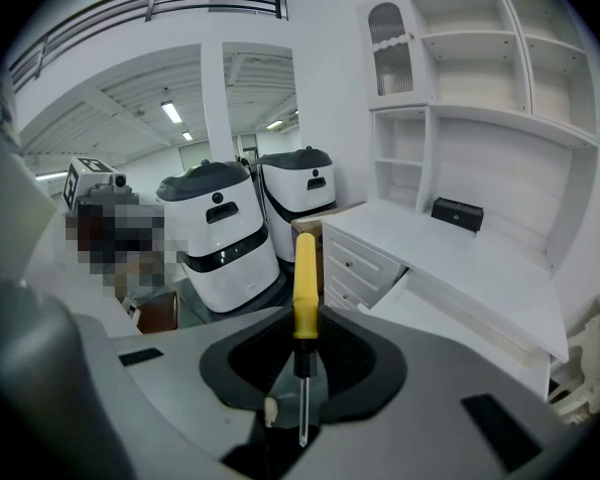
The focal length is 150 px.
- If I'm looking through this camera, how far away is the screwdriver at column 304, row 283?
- About 0.126 m.
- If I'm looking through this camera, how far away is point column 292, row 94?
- About 2.591 m.
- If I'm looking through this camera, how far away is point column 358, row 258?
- About 0.538 m.
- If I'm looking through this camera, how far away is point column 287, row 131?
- About 3.765 m.
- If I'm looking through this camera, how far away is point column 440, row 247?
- About 0.389 m.
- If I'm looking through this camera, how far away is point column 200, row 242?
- About 0.642 m.
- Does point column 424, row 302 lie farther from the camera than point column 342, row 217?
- No
